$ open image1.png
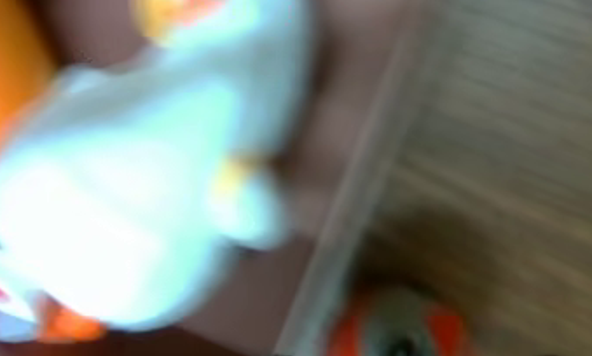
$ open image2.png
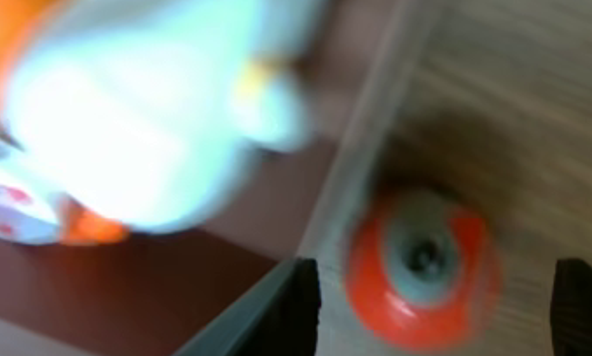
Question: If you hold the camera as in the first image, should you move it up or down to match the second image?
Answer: down

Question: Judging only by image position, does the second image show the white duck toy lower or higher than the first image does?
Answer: higher

